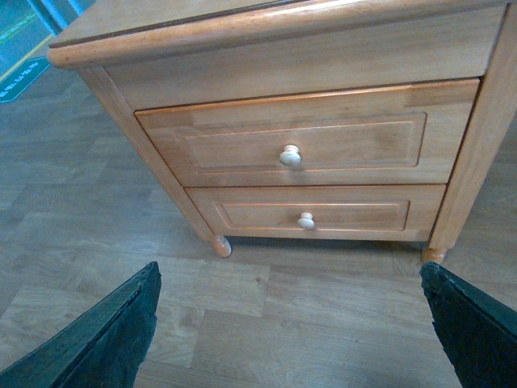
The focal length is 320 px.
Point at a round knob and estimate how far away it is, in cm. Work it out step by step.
Pixel: (289, 158)
Edge pixels: (290, 145), (290, 166)
Apparent size = 166 - 145 = 21 px
Physical size ≈ 2.5 cm
Depth = focal length · physical size / apparent size = 320 · 2.5 / 21 = 38.1 cm
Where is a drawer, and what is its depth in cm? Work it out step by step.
Pixel: (358, 212)
Edge pixels: (201, 212), (436, 212)
Apparent size = 436 - 201 = 235 px
Physical size ≈ 36.5 cm
Depth = focal length · physical size / apparent size = 320 · 36.5 / 235 = 49.7 cm
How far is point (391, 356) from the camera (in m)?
0.518
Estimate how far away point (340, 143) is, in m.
0.373
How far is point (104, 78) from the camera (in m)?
0.362
